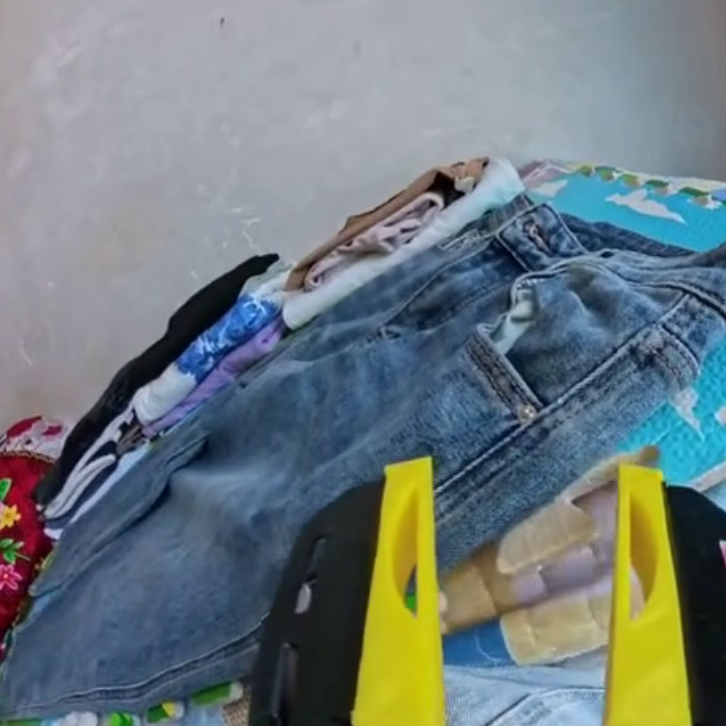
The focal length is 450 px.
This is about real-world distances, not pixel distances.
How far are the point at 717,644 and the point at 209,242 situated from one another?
1.245m

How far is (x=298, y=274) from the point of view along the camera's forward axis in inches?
32.96

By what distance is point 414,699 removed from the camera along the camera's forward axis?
2.16 inches

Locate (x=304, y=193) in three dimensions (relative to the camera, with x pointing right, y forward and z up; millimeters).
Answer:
(-157, 1097, 408)

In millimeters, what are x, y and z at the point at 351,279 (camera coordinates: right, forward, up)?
(-24, 796, 144)

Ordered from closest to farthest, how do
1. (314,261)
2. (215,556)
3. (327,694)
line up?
(327,694) < (215,556) < (314,261)

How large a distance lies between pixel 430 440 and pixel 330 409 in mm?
173

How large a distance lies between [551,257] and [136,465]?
82.7 centimetres

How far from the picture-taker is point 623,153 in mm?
998

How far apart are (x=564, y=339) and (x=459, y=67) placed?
1.032 meters

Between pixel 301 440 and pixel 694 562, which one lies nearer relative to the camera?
pixel 694 562

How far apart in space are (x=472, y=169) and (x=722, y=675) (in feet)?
2.545

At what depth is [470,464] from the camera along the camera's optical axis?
0.186 meters

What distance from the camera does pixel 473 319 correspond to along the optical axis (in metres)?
0.351

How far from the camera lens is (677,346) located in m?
0.161

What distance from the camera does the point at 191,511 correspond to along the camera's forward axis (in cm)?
45.3

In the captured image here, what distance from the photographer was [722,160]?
963 mm

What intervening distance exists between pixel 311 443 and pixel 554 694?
0.882 ft

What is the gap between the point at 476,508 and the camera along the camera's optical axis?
175mm

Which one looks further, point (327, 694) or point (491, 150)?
point (491, 150)

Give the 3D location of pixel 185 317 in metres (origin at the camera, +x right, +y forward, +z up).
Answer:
(-0.384, 0.974, 0.106)

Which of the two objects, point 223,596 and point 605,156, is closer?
point 223,596

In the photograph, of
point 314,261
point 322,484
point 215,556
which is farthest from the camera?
point 314,261
